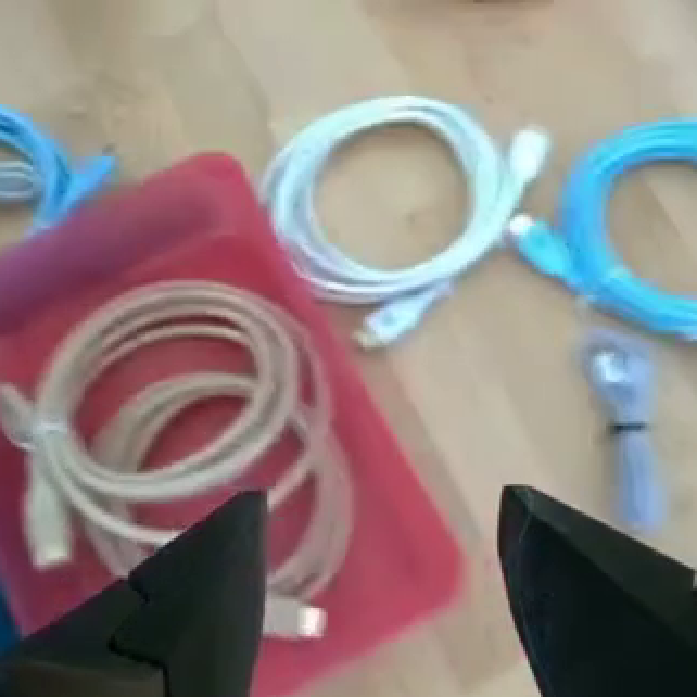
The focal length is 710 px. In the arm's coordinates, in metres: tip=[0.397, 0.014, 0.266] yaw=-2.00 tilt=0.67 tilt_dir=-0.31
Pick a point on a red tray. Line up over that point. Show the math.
Red tray: at (176, 229)
Where the gripper would land: (384, 586)
Gap right in the image ≈ -0.113 m
Gap up in the image ≈ 0.198 m
Image right, in the arm's axes = (cos(yaw), sin(yaw)) = (cos(-2.00), sin(-2.00)) = (-0.416, -0.909)
Image up, in the arm's axes = (-sin(yaw), cos(yaw)) = (0.909, -0.416)
Move = gap right * image right + gap up * image up = -0.113 * (-0.416, -0.909) + 0.198 * (0.909, -0.416) = (0.227, 0.020) m
New position = tip + move = (0.397, 0.014) + (0.227, 0.020) = (0.624, 0.034) m
Distance to move = sqrt(0.227^2 + 0.020^2) = 0.228 m
Lined up to begin with (within 0.02 m)? 0.228 >= 0.02, so no
